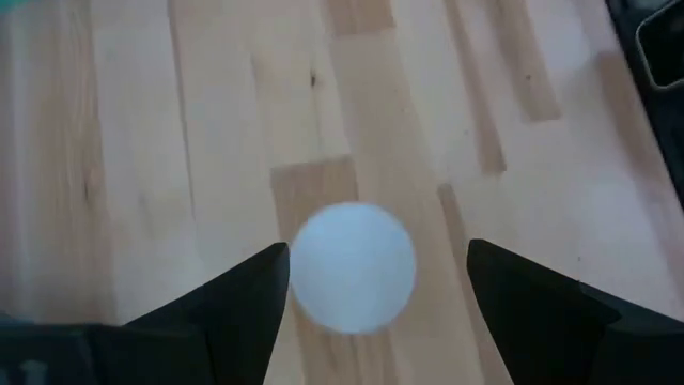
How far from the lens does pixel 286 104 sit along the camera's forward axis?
0.657ft

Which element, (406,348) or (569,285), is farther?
(406,348)

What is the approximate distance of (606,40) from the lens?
22.1cm

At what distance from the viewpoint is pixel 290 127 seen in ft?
0.65

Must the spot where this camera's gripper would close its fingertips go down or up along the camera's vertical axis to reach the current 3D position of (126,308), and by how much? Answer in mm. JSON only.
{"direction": "down", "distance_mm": 38}

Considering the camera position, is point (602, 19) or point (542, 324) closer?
point (542, 324)

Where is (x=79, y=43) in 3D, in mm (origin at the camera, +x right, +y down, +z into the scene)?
(-155, -89, 200)

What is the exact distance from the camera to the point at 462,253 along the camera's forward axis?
19.0 cm

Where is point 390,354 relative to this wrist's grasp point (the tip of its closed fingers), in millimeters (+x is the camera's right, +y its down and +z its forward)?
(13, 63, 68)

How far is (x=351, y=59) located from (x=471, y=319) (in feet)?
0.53

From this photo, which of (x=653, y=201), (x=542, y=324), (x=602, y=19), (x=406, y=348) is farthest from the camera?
(x=602, y=19)

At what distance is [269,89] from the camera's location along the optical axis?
0.20 meters

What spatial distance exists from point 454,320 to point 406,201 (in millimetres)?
68

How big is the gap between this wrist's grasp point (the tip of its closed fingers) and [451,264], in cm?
9.4

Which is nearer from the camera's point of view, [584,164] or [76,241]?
[76,241]

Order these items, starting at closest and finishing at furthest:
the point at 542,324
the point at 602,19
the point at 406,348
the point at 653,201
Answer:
the point at 542,324 → the point at 406,348 → the point at 653,201 → the point at 602,19

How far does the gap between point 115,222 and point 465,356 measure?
19.7 centimetres

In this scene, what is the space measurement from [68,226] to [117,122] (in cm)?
6.1

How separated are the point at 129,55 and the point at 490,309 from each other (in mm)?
227

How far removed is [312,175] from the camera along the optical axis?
0.19 metres

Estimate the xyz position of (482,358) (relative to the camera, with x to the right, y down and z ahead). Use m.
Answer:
(0.072, 0.085, 0.180)

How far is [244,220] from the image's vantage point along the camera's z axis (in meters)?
0.19

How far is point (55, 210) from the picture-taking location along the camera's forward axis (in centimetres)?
18.2

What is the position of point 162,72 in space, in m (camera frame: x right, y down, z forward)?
(-0.106, -0.072, 0.200)

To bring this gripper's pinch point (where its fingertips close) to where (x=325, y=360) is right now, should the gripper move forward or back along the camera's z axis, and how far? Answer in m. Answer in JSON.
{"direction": "forward", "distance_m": 0.066}

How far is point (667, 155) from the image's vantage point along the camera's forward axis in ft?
0.68
